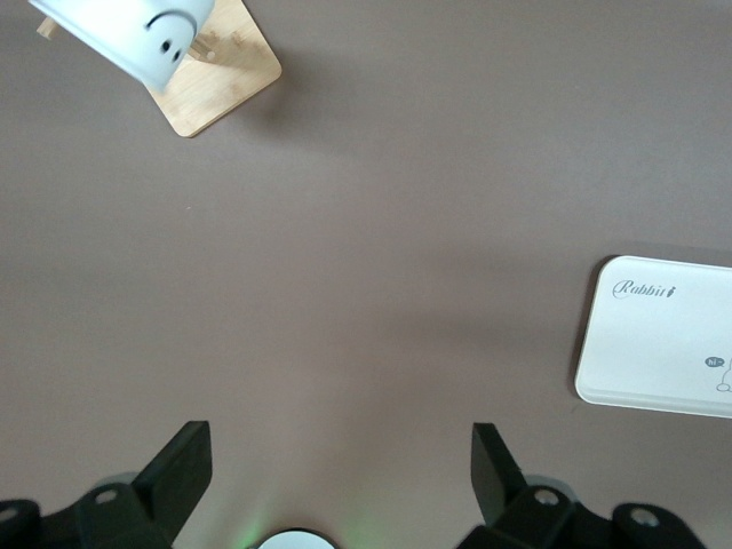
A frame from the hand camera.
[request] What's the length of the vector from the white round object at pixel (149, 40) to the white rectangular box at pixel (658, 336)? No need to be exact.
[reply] ~70cm
